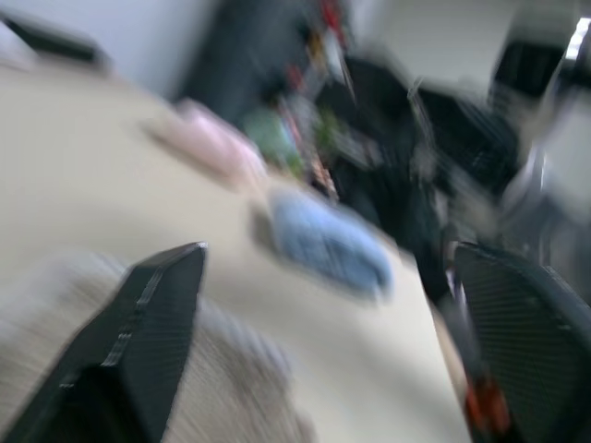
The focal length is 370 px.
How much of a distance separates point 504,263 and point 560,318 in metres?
0.018

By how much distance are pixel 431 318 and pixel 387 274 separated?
0.106m

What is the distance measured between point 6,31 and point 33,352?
502mm

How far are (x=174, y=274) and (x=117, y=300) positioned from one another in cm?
1.5

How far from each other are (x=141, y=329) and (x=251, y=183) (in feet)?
1.665

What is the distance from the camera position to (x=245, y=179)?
0.558 m

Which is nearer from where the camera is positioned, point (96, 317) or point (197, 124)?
point (96, 317)

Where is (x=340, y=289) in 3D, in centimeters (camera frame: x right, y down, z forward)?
(4.8, 7.3, 40.3)

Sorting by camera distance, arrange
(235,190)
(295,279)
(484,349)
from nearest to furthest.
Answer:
(484,349) < (295,279) < (235,190)

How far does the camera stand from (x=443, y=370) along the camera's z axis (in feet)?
1.196

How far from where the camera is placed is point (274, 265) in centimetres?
36.7

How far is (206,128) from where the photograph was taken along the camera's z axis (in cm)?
50.9

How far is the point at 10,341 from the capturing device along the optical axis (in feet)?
0.517

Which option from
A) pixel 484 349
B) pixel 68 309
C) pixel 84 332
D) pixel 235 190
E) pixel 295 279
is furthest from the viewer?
pixel 235 190

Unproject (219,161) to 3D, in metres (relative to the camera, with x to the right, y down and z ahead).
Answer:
(-0.107, -0.085, 0.503)

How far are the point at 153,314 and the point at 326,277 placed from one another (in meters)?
0.346

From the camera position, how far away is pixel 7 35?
45.9 cm

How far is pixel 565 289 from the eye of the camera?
7.0 centimetres

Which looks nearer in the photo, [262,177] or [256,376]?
[256,376]

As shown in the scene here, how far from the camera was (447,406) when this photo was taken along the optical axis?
309mm

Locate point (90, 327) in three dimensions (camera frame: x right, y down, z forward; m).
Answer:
(-0.036, 0.018, 0.063)

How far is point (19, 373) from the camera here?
148 millimetres

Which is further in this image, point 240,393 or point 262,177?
point 262,177
